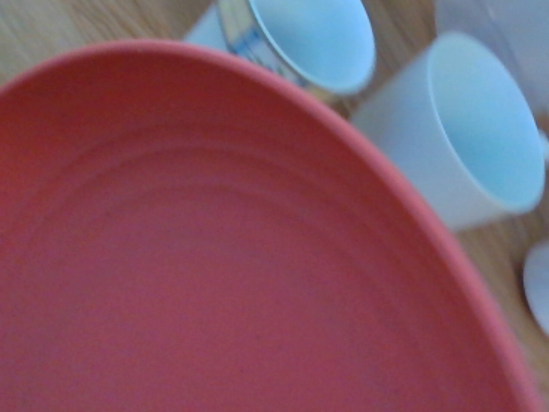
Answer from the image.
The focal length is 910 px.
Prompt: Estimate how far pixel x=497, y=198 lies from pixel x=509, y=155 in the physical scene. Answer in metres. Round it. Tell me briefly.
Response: I get 0.07 m.

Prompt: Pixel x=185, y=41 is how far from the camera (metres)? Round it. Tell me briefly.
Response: The camera is 0.44 m from pixel x=185, y=41.

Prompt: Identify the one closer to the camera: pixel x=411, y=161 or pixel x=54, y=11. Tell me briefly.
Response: Pixel x=54, y=11 is the nearer one.

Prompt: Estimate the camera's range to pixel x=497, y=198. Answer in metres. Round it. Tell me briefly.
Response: Pixel x=497, y=198 sits about 0.48 m away.

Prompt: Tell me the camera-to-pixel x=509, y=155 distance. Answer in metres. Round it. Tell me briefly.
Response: I'd estimate 0.54 m.

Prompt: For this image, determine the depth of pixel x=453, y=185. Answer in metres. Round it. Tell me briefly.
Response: 0.47 m from the camera.

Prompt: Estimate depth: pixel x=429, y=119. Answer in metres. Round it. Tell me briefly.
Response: Estimated at 0.46 m.

